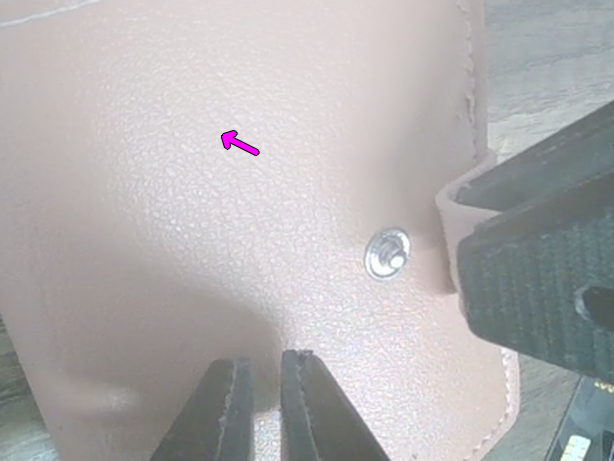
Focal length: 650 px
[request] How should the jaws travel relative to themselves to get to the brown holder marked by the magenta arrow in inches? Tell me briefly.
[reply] 0.2 inches left, 1.5 inches up and 0.2 inches forward, gripper frame.
